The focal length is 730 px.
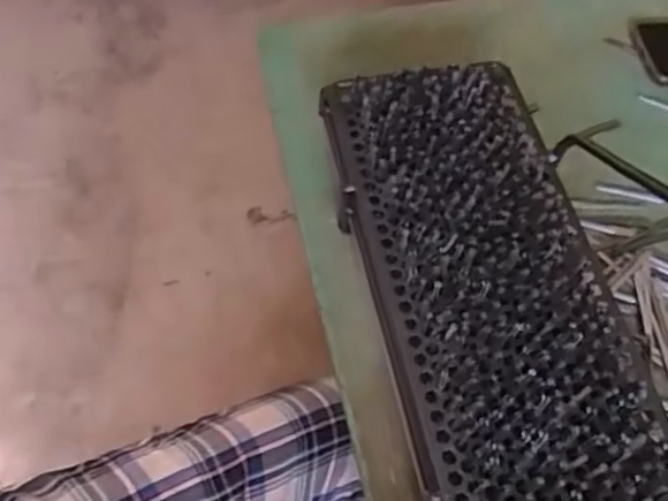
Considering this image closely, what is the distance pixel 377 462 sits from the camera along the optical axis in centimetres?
45.8

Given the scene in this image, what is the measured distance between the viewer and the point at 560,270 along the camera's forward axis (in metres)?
0.451

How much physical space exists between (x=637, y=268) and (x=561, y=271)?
12.4 centimetres

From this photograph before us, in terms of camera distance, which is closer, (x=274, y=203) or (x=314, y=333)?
(x=314, y=333)

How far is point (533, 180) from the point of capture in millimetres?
487

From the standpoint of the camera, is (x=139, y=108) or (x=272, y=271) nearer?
(x=272, y=271)

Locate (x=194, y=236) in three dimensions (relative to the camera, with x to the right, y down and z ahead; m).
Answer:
(-0.242, -0.024, 1.272)

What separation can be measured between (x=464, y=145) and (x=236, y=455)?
27.9 centimetres

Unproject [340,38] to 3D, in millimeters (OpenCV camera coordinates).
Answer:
(6, -186, 640)

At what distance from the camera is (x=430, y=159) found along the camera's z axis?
492 millimetres

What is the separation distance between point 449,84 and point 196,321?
2.482ft

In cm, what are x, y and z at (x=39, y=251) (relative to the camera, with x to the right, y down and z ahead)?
(-50.1, 0.2, 125.8)

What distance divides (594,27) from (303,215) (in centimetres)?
34.3

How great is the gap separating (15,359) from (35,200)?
12.02 inches

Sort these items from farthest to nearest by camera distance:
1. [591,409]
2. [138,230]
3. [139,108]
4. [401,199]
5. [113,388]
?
[139,108] → [138,230] → [113,388] → [401,199] → [591,409]

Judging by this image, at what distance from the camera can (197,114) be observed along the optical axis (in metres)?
1.420

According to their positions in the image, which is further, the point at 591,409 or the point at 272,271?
the point at 272,271

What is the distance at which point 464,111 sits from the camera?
0.517 meters

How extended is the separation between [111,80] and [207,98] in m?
0.223

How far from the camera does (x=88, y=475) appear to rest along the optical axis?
0.517m

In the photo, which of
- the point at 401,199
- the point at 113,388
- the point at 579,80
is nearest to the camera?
the point at 401,199

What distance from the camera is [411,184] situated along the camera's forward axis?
1.587ft

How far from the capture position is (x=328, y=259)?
0.548 metres
